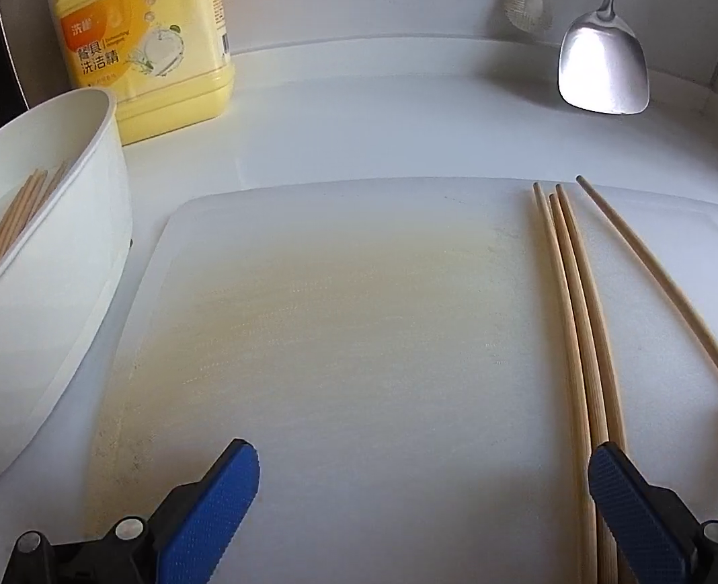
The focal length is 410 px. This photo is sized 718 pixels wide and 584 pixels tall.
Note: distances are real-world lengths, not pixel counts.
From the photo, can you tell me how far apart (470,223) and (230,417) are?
136 millimetres

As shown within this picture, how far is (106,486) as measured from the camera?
0.120 m

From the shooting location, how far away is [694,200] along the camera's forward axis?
0.206 metres

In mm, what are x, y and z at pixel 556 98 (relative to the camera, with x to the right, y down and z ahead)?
(176, -187, 324)

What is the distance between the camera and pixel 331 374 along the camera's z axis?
14.3cm

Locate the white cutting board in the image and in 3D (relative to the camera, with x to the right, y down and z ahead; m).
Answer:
[357, 350], at (-0.001, 0.021, 0.149)

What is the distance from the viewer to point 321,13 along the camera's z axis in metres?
0.318

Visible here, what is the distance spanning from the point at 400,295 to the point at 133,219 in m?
0.185

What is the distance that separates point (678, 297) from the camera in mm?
153

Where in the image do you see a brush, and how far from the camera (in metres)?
(529,7), 0.291 metres

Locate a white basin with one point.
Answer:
(55,309)

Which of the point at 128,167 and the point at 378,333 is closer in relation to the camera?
the point at 378,333

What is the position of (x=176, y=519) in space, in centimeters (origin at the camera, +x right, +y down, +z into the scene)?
(-4.0, 4.5, 7.0)

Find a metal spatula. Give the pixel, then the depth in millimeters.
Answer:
(604, 67), 270 millimeters

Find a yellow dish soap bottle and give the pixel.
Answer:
[146,7]

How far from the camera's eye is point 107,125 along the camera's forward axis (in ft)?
0.518

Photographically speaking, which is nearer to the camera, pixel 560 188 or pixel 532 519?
pixel 532 519

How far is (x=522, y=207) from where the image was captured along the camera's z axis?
19.6 cm

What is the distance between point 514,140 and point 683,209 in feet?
0.416

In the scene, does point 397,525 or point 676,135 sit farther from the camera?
point 676,135

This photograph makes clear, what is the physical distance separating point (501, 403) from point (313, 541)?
77 millimetres

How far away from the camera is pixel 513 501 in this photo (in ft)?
0.353
